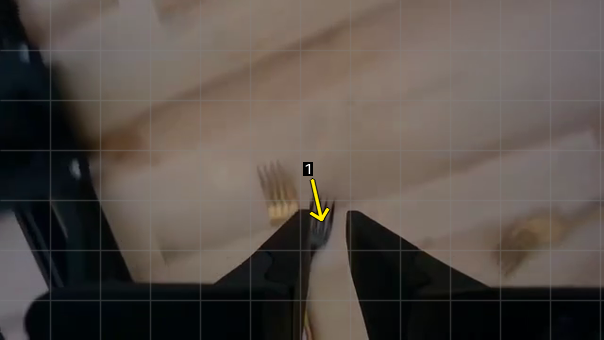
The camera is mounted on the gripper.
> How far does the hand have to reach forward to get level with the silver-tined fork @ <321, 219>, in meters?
0.141
